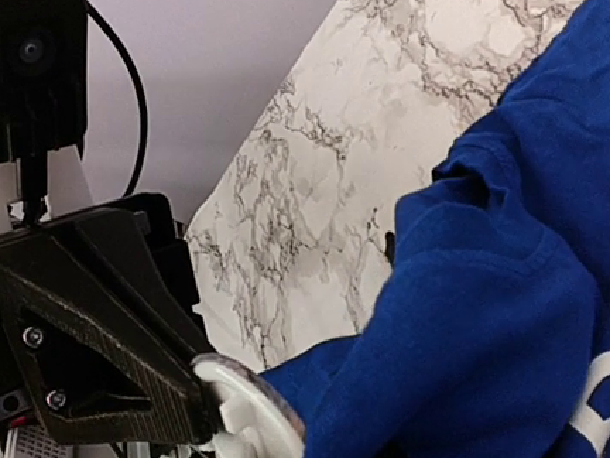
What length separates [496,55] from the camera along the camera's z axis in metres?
0.25

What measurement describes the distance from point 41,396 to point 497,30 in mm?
287

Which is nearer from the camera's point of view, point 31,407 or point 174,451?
point 31,407

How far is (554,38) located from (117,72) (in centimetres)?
43.9

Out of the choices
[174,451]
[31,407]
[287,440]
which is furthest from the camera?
[174,451]

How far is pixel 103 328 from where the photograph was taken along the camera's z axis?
103mm

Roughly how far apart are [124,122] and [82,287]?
46.1cm

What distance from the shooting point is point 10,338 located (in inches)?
4.98

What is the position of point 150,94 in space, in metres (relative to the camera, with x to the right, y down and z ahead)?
(-0.173, -0.152, 0.515)

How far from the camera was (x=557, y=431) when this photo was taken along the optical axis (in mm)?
109

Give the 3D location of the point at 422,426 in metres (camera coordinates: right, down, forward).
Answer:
(0.025, 0.042, 0.096)

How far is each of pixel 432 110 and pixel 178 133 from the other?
353 millimetres

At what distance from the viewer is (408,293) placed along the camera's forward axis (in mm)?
102

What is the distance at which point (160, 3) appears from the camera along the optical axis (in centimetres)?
46.6

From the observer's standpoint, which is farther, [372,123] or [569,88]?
[372,123]

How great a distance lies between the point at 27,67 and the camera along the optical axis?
0.381 feet

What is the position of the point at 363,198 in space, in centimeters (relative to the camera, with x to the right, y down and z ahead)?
(3.7, -1.9, 30.8)

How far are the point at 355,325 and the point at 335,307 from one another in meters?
0.02

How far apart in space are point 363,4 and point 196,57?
20.2 cm

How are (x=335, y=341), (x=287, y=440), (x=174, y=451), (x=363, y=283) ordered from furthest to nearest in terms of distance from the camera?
(x=174, y=451), (x=363, y=283), (x=335, y=341), (x=287, y=440)

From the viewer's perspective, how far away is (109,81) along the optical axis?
493 millimetres

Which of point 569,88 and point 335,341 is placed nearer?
point 569,88

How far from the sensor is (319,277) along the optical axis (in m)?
0.32
